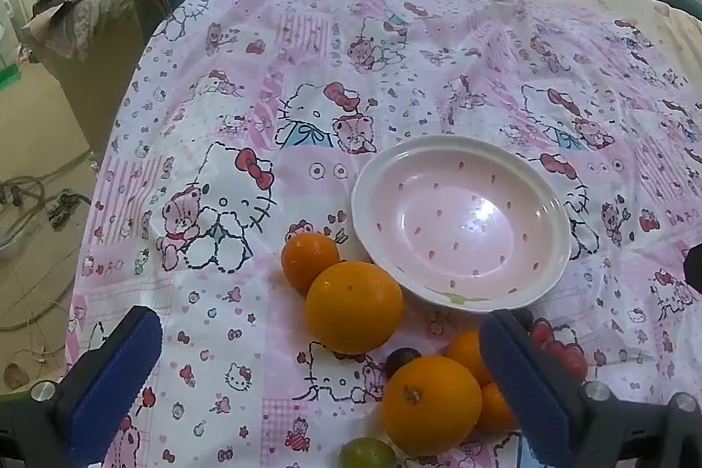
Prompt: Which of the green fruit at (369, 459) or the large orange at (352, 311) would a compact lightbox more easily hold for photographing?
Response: the green fruit

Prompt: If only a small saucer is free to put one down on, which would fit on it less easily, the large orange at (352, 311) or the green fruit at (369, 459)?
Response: the large orange

